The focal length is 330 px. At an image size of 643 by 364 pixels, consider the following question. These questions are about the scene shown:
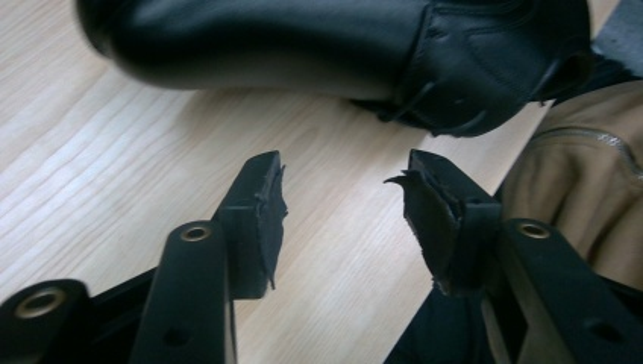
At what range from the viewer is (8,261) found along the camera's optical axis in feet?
0.563

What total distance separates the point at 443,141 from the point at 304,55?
130 millimetres

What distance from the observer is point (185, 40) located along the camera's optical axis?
0.134 m

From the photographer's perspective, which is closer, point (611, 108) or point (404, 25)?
point (404, 25)

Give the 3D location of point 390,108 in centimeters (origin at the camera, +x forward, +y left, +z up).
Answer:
(18.8, -3.9, 4.2)

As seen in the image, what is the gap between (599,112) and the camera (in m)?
0.271

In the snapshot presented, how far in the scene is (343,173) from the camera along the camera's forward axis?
0.216 m

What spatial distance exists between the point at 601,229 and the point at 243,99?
10.66 inches

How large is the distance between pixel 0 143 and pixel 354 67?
195mm

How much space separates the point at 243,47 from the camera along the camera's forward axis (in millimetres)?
142

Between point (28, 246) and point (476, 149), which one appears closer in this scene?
point (28, 246)

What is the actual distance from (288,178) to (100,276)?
0.118 metres

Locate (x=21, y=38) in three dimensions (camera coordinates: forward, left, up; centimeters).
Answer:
(18.9, 17.3, 8.3)

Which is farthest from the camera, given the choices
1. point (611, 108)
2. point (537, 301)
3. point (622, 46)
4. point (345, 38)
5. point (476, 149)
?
point (622, 46)

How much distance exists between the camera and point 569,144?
0.256 m

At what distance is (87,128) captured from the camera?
0.189 meters

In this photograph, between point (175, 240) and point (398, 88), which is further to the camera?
point (398, 88)

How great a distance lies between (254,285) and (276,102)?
0.499ft

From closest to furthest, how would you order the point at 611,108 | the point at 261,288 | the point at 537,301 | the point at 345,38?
the point at 537,301, the point at 261,288, the point at 345,38, the point at 611,108

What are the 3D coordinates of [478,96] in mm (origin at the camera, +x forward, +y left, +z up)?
(172, -82, 45)

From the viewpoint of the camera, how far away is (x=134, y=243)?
185 millimetres

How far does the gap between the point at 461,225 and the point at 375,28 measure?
109 millimetres

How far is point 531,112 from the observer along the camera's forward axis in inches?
9.98
